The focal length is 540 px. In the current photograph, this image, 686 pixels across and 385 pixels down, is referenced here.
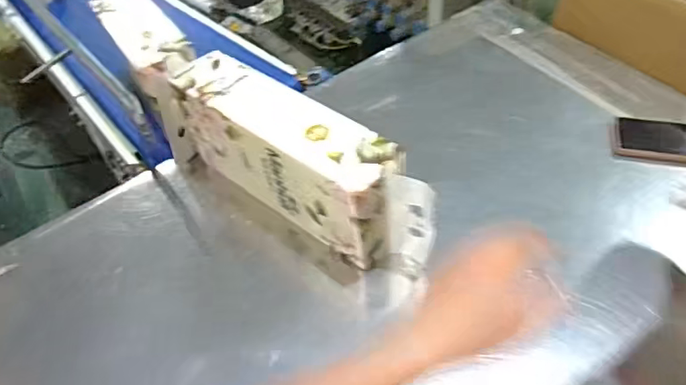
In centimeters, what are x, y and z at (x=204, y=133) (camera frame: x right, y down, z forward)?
(-19.8, -8.5, 76.7)

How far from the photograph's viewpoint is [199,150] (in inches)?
31.70

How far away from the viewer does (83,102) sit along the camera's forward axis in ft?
3.356

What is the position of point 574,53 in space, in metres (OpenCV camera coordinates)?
(0.413, -0.249, 0.956)

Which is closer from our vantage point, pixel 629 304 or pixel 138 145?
pixel 629 304

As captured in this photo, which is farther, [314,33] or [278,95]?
[314,33]

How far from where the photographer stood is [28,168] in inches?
79.23

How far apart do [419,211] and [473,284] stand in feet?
0.837

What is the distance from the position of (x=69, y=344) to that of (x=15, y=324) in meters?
0.081

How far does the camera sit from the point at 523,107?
89.3 cm

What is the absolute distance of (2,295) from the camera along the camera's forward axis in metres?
0.708

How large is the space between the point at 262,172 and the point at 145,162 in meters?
0.252

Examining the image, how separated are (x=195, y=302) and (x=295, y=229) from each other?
0.545ft

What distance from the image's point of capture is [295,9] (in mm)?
2126

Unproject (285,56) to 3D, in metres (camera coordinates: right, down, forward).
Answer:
(-0.209, -0.496, 1.955)

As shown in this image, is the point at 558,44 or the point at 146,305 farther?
the point at 558,44

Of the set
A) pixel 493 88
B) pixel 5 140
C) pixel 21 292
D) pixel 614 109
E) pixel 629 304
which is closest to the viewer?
pixel 629 304

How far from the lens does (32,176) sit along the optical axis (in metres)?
2.037

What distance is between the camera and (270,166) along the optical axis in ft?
2.236

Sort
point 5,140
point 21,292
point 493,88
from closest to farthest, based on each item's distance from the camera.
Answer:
1. point 21,292
2. point 493,88
3. point 5,140

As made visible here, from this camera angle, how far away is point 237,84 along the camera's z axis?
27.96 inches

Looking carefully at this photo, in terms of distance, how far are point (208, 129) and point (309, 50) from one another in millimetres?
1437

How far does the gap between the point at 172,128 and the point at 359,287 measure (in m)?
0.357
